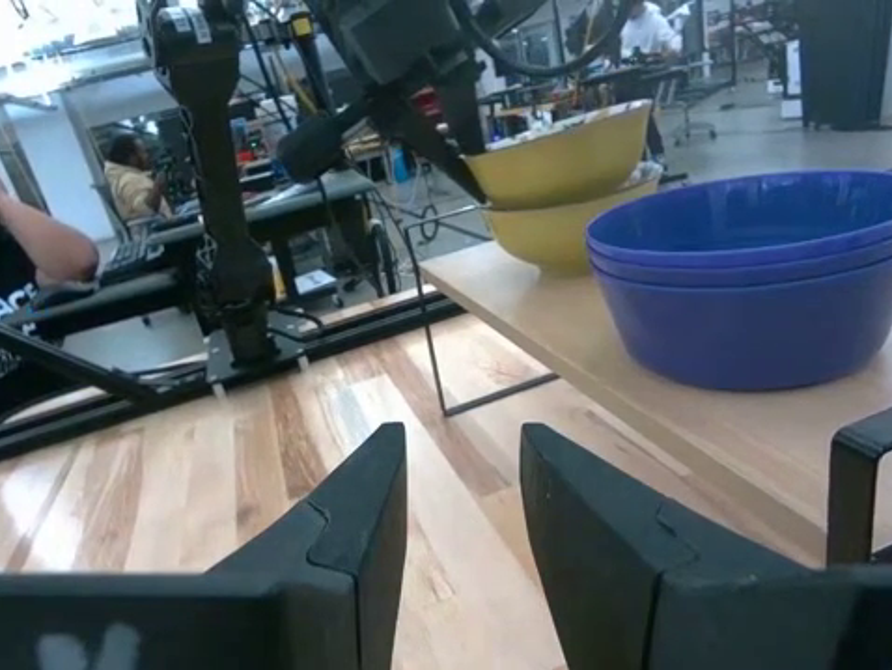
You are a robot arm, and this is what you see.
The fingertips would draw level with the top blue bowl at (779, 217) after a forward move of 18.0 centimetres.
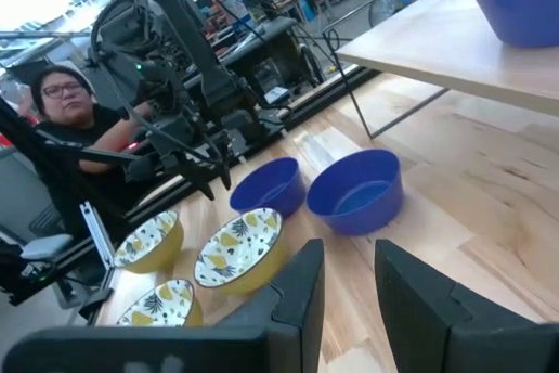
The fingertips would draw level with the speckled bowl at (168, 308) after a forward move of 24.4 centimetres.
